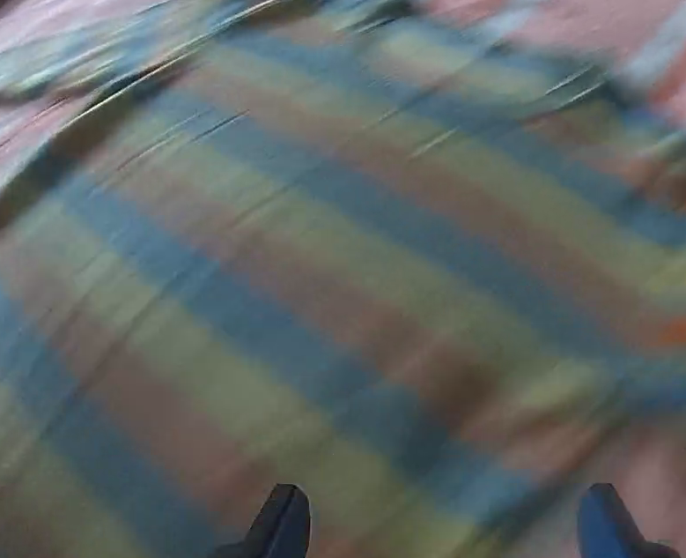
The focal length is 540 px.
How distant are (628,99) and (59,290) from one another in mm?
339

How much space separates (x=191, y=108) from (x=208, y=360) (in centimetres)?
17.9

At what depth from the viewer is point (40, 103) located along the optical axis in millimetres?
378

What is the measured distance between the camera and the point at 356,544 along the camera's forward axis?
6.39 inches

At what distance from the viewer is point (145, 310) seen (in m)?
0.23

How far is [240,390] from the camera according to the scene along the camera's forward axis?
202 millimetres

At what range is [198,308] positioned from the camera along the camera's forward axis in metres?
0.23

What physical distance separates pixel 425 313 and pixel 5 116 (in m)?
0.40

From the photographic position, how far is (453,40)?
1.123ft

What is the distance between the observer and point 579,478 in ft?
0.57

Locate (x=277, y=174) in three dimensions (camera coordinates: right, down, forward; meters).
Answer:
(-0.034, -0.053, 0.270)

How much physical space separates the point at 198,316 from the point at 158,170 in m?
0.11

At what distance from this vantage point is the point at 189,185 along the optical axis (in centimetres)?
27.4

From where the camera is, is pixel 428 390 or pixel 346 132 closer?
pixel 428 390

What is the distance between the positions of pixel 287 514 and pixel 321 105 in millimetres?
250

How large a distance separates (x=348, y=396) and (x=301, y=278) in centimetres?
5.8

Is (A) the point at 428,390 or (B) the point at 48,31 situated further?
(B) the point at 48,31

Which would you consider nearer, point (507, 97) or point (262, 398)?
point (262, 398)

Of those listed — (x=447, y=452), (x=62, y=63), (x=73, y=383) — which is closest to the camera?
(x=447, y=452)

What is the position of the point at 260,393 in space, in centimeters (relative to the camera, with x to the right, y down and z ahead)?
(-3.2, 4.2, 19.9)

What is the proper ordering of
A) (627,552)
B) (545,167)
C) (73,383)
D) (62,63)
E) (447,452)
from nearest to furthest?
(627,552), (447,452), (73,383), (545,167), (62,63)

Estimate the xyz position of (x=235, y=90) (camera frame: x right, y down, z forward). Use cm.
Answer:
(-7.0, -11.9, 32.4)

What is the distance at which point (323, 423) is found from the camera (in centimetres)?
18.9
